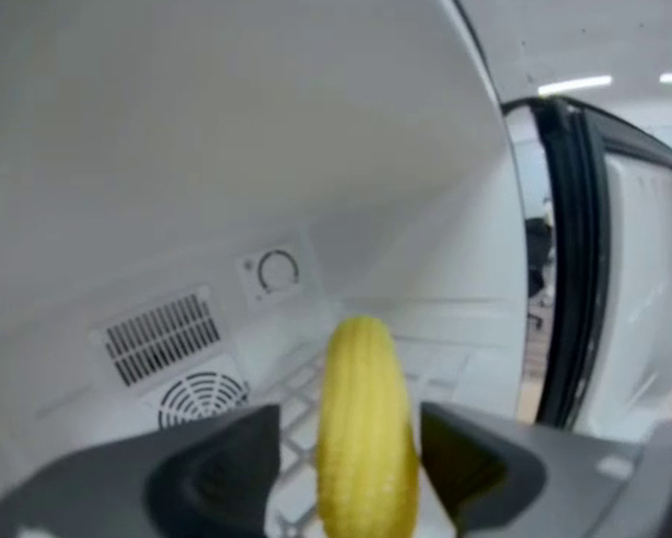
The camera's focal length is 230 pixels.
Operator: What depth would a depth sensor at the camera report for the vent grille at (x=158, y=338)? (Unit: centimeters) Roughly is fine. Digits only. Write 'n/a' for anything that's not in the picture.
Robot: 14
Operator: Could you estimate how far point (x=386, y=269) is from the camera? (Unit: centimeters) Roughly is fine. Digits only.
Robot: 20
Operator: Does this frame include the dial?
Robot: Yes
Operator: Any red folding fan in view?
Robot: No
